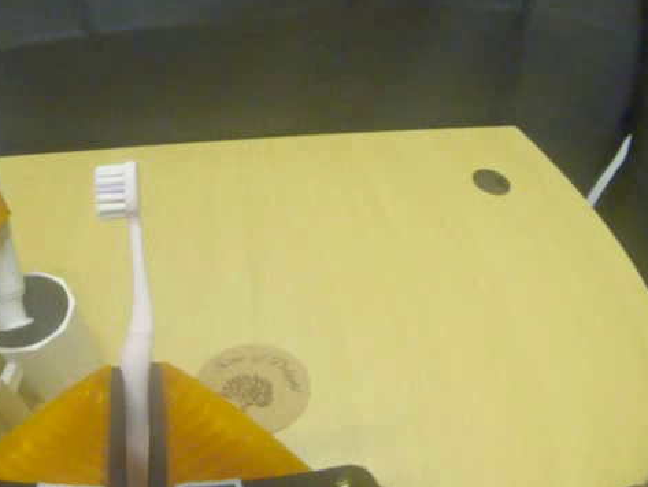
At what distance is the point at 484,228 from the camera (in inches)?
20.05

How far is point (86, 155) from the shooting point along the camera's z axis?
22.76 inches

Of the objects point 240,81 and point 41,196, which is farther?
point 240,81

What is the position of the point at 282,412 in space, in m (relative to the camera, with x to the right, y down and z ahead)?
(-0.019, 0.142, 0.312)

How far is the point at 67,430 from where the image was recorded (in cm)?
9.2

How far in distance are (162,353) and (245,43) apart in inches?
18.14

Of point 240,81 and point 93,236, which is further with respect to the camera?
point 240,81

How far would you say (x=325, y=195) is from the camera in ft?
1.764

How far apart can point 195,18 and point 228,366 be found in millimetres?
490

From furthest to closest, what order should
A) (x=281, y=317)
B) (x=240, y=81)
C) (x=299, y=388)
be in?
(x=240, y=81) > (x=281, y=317) > (x=299, y=388)

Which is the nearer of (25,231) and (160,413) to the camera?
(160,413)

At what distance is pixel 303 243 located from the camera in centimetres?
46.7

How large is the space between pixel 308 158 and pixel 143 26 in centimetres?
31.2

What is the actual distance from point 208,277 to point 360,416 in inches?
8.18

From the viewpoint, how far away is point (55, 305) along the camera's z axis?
0.837 feet

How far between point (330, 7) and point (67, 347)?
54.9cm

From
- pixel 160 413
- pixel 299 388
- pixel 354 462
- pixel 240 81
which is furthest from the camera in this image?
pixel 240 81

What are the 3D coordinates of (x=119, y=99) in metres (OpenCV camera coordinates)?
(-0.292, -0.243, 0.565)

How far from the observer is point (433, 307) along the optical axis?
1.358 ft

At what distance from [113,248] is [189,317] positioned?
137 mm

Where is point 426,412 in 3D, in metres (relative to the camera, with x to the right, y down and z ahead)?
(0.096, 0.150, 0.329)

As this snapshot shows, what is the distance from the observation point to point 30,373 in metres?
0.226

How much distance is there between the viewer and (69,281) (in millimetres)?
379
